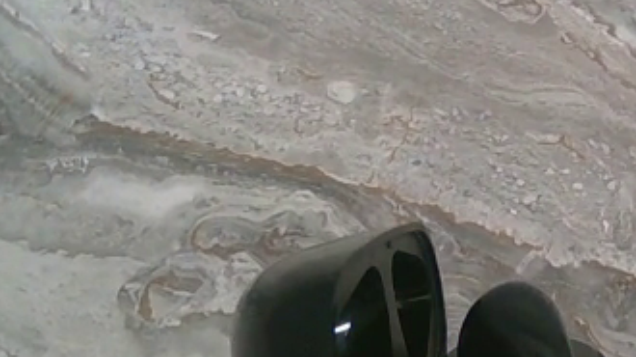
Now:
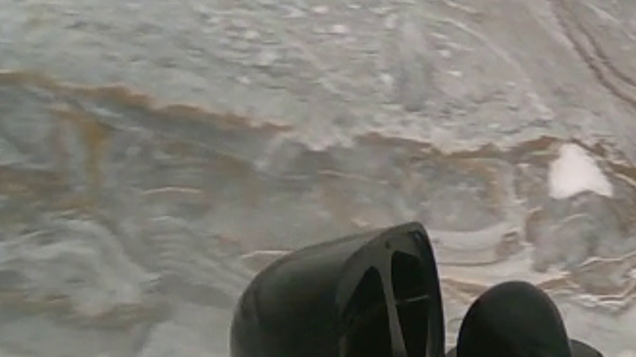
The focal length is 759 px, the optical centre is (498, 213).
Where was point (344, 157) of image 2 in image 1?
[573, 274]
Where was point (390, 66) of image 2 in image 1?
[609, 216]
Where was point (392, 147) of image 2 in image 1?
[606, 272]
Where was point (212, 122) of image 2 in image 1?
[491, 237]
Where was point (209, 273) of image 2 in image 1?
hidden
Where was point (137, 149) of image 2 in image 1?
[443, 247]
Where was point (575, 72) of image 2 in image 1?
out of view
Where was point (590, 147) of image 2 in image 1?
out of view
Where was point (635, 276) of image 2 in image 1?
out of view
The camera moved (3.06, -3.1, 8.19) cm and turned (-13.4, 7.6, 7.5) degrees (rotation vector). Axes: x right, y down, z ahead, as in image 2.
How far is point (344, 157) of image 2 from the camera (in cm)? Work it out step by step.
Same point in image 1: (573, 274)
Lens distortion: small
With the camera's turn undone = (573, 274) rotated by (13.4, -7.6, -7.5) degrees = (468, 92)
Disparity in x = 468 - 344 = 124 px
Pixels from centre = 468 - 498 = -30 px
Depth = (focal length × move right - pixels from centre × move ahead) / disparity = (759 × 3.06 - (-30) × 8.19) / 124 = (2322.54 - (-245.7)) / 124 = 2568.24 / 124 = 20.7 cm
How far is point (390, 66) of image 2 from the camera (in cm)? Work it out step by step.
Same point in image 1: (609, 216)
Lens distortion: small
With the camera's turn undone = (609, 216) rotated by (13.4, -7.6, -7.5) degrees = (497, 28)
Disparity in x = 497 - 390 = 107 px
Pixels from centre = 497 - 498 = -1 px
Depth = (focal length × move right - pixels from centre × move ahead) / disparity = (759 × 3.06 - (-1) × 8.19) / 107 = (2322.54 - (-8.19)) / 107 = 2330.73 / 107 = 21.8 cm
